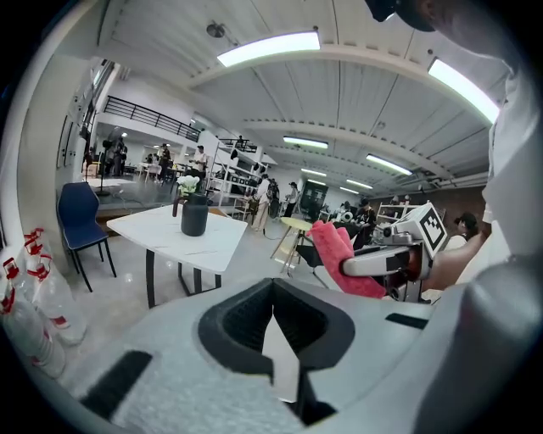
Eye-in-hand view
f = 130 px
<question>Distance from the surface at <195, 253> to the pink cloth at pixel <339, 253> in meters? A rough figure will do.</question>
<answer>0.5 meters</answer>
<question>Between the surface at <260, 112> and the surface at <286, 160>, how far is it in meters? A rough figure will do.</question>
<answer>Around 2.6 meters, point to point.</answer>
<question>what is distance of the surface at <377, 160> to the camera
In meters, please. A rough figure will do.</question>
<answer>Looks like 2.4 meters.</answer>
